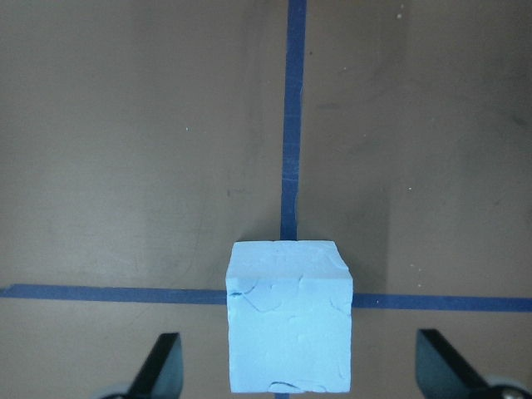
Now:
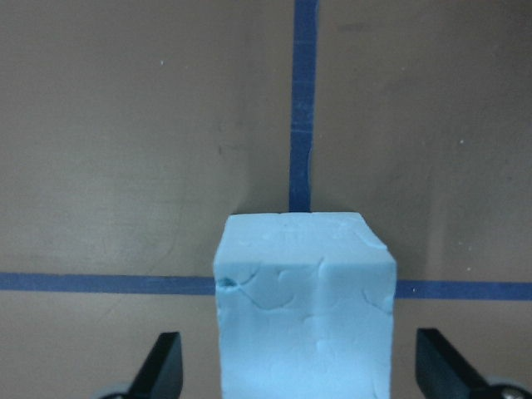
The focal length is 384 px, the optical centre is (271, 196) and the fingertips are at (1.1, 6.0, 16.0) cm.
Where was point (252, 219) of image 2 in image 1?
[252, 245]
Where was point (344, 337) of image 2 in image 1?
[317, 332]
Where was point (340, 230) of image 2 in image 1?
[317, 255]
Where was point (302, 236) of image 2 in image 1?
[289, 259]
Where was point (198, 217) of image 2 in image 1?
[210, 243]
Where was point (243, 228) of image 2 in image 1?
[246, 252]
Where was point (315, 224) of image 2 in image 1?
[299, 249]
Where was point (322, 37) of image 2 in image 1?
[305, 112]
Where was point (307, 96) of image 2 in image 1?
[294, 154]
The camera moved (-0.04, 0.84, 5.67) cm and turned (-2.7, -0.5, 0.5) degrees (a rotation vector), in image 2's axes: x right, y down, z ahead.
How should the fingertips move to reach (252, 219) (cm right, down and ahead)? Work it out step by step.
Match in image 1: (252, 245)
Lens distortion: small
With the camera's turn undone = (252, 245) rotated by (2.7, 0.5, -0.5) degrees = (256, 227)
Shift in y = 227 - 219 = 8 px, too small to triangulate
Estimated depth ≈ 17.4 cm
Right of the camera = (x - centre x) × depth / focal length = (252 - 271) × 17.4 / 384 = -0.9 cm
Down from the camera = (y - centre y) × depth / focal length = (219 - 196) × 17.4 / 384 = 1.0 cm
Offset = (right, down, depth) - fingertips = (-0.9, 1.0, 17.4) - (1.1, 6.0, 16.0) = (-2.0, -5.0, 1.4) cm
If I closed now, would that point be between the fingertips? no
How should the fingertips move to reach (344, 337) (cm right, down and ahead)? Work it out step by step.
Match in image 1: (317, 332)
Lens distortion: small
With the camera's turn undone = (317, 332) rotated by (2.7, 0.5, -0.5) degrees = (321, 312)
Shift in y = 312 - 337 = -25 px
Pixels from centre = 312 - 196 = 116 px
Depth = (focal length × move down - pixels from centre × move ahead) / shift = (384 × 0.84 - 116 × 5.67) / (-25) = (322.56 - 657.72) / (-25) = -335.16 / (-25) = 13.4 cm
Right of the camera = (x - centre x) × depth / focal length = (344 - 271) × 13.4 / 384 = 2.5 cm
Down from the camera = (y - centre y) × depth / focal length = (337 - 196) × 13.4 / 384 = 4.9 cm
Offset = (right, down, depth) - fingertips = (2.5, 4.9, 13.4) - (1.1, 6.0, 16.0) = (1.4, -1.1, -2.6) cm
If I closed now, would that point be between the fingertips? maybe
